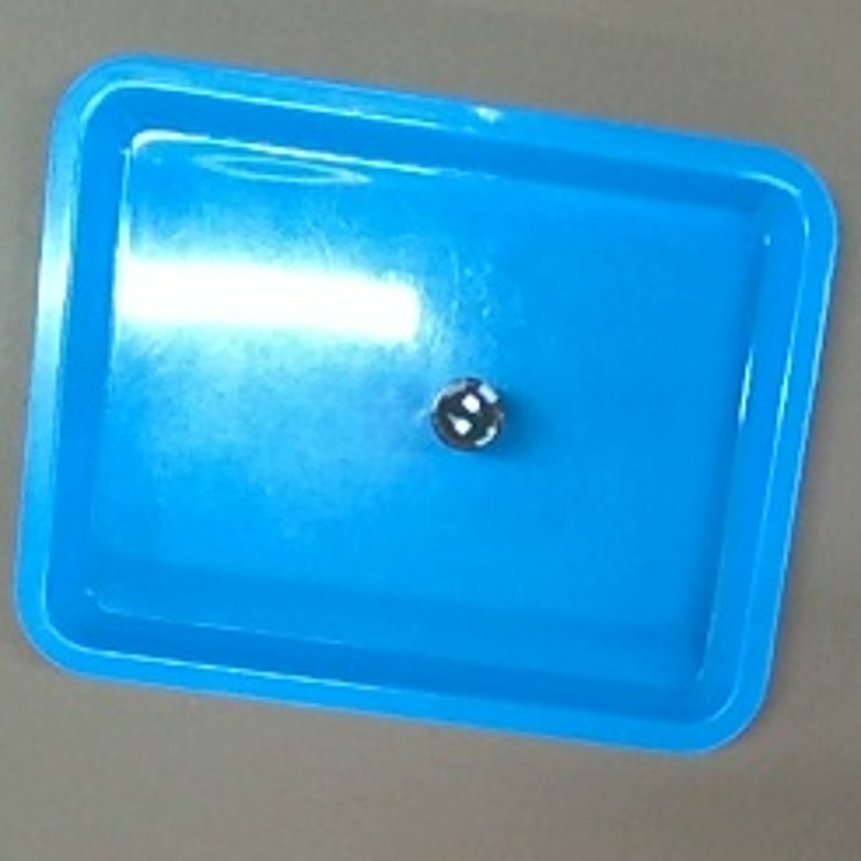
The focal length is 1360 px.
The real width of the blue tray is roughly 33.4 centimeters.
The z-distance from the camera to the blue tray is 61.5 centimeters.
